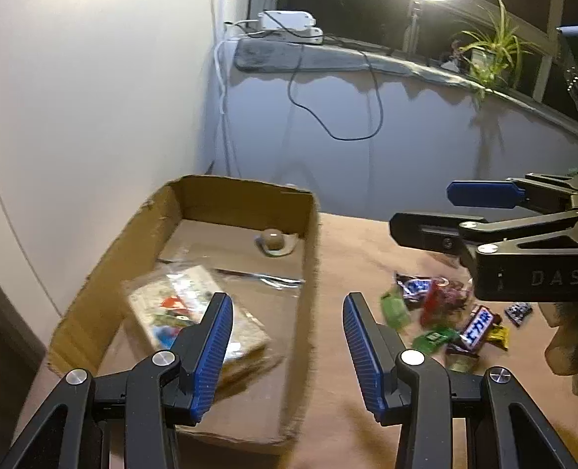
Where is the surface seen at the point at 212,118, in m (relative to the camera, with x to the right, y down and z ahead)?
(-0.189, -0.287, 0.696)

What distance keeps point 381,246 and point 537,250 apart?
289mm

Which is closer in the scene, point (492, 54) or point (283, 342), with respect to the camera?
point (283, 342)

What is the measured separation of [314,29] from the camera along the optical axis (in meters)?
0.605

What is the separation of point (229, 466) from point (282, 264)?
204 mm

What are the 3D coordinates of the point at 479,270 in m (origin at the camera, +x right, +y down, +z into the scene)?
(0.063, 0.013, 0.086)

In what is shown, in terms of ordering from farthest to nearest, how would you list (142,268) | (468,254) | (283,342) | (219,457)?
(142,268), (283,342), (219,457), (468,254)

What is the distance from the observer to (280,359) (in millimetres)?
230

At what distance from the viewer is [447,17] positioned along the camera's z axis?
40.93 inches

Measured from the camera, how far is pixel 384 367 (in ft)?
0.253

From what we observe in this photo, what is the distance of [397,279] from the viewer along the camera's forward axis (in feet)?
0.986

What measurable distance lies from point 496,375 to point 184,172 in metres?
0.598

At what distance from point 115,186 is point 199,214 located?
112mm

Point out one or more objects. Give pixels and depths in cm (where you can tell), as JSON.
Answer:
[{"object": "grey ledge", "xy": [343, 57], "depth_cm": 60.7}, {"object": "clear-wrapped cracker pack", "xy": [190, 313]}, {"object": "small round jelly cup", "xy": [274, 242], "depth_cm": 32.5}, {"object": "shallow cardboard box", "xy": [308, 239]}]

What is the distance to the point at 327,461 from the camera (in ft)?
0.550

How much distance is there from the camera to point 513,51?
553 millimetres

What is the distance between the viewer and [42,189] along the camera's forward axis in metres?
0.191

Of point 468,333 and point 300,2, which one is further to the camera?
point 300,2
